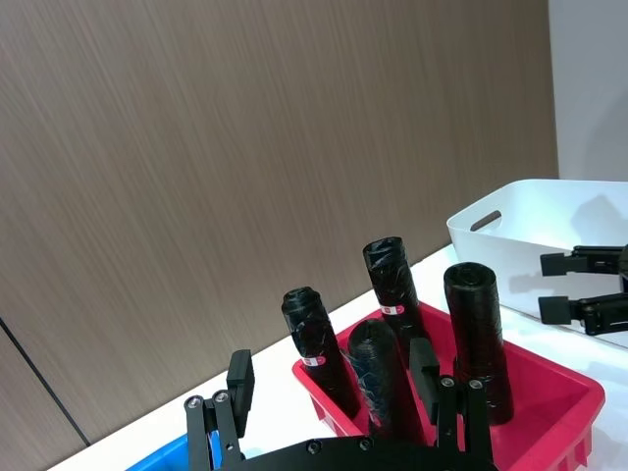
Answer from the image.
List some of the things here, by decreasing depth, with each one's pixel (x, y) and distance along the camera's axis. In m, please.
1. white plastic bin: [507, 231], 0.637 m
2. black plastic roll: [388, 267], 0.422 m
3. black plastic roll: [306, 318], 0.384 m
4. red plastic basket: [556, 406], 0.344 m
5. black plastic roll: [470, 288], 0.319 m
6. black plastic roll: [384, 385], 0.291 m

